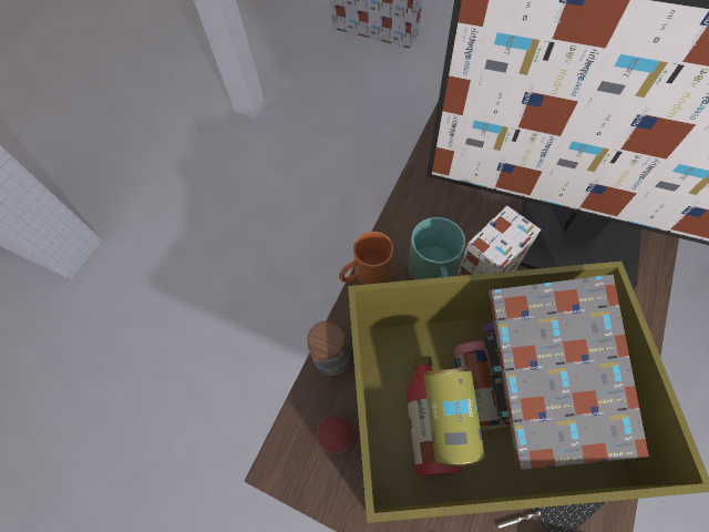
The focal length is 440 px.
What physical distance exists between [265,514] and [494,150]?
1334 millimetres

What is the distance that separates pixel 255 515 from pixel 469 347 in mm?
1123

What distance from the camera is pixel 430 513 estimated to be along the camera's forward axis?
51.2cm

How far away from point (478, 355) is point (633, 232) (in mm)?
425

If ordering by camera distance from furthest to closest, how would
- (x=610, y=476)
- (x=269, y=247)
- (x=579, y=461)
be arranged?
(x=269, y=247)
(x=610, y=476)
(x=579, y=461)

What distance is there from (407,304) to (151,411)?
1.31 metres

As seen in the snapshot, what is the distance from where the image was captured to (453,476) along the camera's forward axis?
67.8 cm

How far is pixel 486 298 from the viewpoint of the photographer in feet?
2.33

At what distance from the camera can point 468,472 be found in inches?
26.75

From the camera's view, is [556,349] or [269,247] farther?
[269,247]

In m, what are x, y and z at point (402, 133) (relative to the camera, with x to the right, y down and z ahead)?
(0.235, -0.644, 2.164)

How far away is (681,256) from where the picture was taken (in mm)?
1798

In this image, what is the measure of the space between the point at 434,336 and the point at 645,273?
41.3 centimetres

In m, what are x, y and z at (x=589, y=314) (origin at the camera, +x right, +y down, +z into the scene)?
(0.308, 0.063, 0.581)

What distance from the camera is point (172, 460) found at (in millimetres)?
1530

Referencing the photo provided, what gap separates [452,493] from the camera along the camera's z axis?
0.67 m

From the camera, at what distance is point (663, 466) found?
0.58 metres

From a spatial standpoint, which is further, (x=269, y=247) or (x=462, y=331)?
(x=269, y=247)

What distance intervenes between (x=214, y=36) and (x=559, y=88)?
1.72 metres

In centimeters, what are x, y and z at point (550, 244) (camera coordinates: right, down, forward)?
(37.2, -4.1, 84.5)

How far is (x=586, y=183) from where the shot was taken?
71.5 cm

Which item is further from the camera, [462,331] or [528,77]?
[462,331]

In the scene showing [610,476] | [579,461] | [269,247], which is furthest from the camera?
[269,247]
